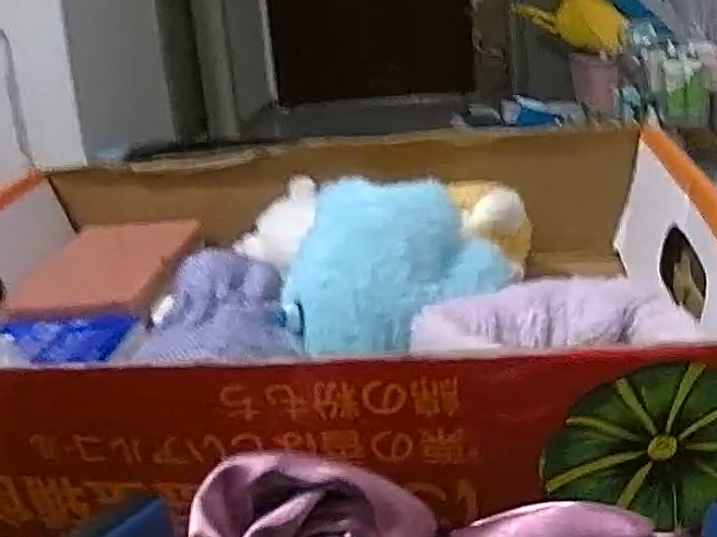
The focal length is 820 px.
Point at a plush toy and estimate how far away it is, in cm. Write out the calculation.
Position in the image: (381, 253)
Endpoints: (289, 318), (455, 210)
Span in pixels = √((455 - 289)² + (318 - 210)²) = 198 px
Actual span ≈ 7.2 cm
Depth = focal length · actual span / span in pixels = 820 · 7.2 / 198 = 29.8 cm
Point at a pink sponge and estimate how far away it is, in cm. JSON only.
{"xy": [114, 267], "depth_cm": 36.2}
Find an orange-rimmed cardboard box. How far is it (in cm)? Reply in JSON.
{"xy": [659, 430], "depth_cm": 19.4}
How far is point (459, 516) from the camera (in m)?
0.210
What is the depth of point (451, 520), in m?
0.210
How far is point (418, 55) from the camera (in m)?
4.563
